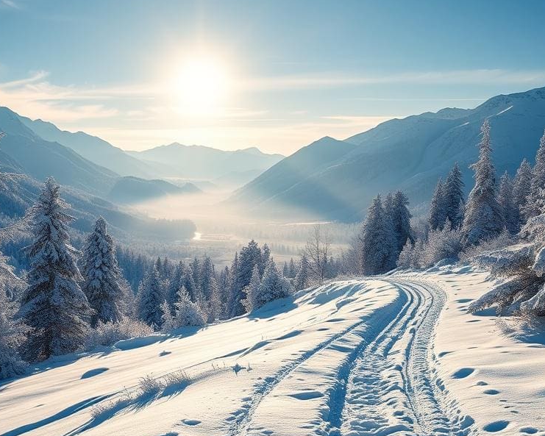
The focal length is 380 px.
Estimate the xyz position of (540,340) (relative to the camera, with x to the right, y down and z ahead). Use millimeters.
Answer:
(6557, 3026, 9445)

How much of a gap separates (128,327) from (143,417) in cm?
1968

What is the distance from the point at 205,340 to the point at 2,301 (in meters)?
9.50

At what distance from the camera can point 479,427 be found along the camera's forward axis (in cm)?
569

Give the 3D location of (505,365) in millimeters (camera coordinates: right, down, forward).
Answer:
(4871, 3096, 8038)

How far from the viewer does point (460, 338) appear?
433 inches

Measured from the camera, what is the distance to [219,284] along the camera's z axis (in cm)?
7557

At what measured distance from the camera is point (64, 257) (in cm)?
2349

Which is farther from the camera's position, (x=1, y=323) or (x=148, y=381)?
(x=1, y=323)

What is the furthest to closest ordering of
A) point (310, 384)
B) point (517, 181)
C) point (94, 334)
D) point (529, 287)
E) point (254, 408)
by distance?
1. point (517, 181)
2. point (94, 334)
3. point (529, 287)
4. point (310, 384)
5. point (254, 408)

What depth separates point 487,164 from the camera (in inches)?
1581

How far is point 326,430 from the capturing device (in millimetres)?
5757

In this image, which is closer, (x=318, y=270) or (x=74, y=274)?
(x=74, y=274)

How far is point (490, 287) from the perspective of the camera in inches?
762

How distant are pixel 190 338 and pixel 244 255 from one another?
30.2m

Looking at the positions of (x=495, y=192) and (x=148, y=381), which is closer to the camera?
(x=148, y=381)

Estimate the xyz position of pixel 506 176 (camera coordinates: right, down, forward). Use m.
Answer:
(36.30, -6.37, 60.80)

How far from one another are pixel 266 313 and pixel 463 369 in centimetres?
1993

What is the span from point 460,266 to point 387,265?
65.4 feet

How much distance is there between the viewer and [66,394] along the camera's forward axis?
34.1 feet

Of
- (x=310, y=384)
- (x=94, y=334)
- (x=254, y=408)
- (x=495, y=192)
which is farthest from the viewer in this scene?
(x=495, y=192)

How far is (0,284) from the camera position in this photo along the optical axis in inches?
680

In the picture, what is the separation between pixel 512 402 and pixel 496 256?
6820mm
